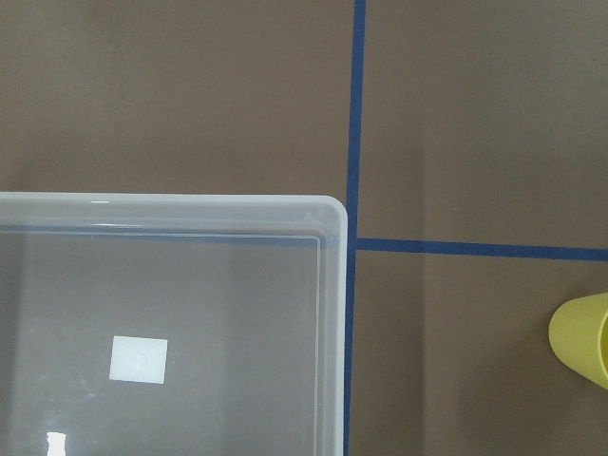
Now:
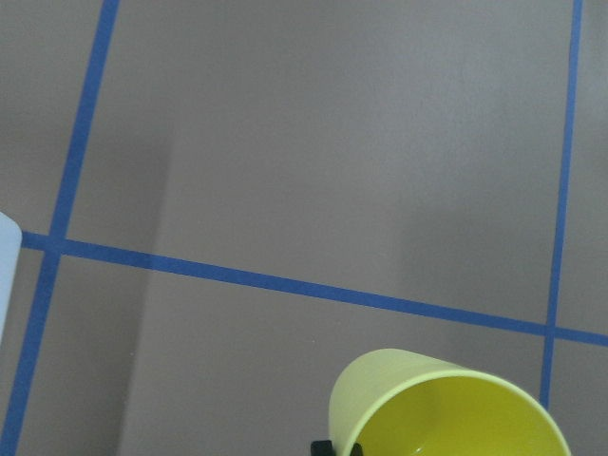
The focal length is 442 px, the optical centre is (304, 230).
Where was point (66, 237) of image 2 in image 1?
[357, 236]
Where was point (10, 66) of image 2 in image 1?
[297, 115]
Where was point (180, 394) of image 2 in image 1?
[464, 353]
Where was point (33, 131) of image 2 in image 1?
[321, 160]
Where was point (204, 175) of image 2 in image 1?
[453, 169]
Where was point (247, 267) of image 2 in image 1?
[502, 242]
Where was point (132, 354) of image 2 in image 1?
[421, 323]
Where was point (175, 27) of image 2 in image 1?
[408, 52]
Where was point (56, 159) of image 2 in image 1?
[340, 177]
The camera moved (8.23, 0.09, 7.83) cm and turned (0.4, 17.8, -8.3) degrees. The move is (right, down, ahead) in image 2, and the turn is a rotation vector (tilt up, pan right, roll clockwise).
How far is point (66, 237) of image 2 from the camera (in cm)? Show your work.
In image 1: (357, 236)
Lens distortion: small
Corrected for the turn = (357, 236) rotated by (-0.4, -17.8, 8.3) degrees = (217, 237)
Shift in x = 217 − 66 = 151 px
Pixels from centre = 217 − 304 = -87 px
Depth = (focal length × move right − pixels from centre × move ahead) ÷ shift = (442 × 8.23 − (-87) × 7.83) ÷ 151 = (3637.66 − (-681.21)) ÷ 151 = 4318.87 ÷ 151 = 28.6 cm
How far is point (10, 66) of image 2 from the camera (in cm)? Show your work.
In image 1: (297, 115)
Lens distortion: small
Corrected for the turn = (297, 115) rotated by (-0.4, -17.8, 8.3) degrees = (173, 103)
Shift in x = 173 − 10 = 163 px
Pixels from centre = 173 − 304 = -131 px
Depth = (focal length × move right − pixels from centre × move ahead) ÷ shift = (442 × 8.23 − (-131) × 7.83) ÷ 163 = (3637.66 − (-1025.73)) ÷ 163 = 4663.39 ÷ 163 = 28.6 cm
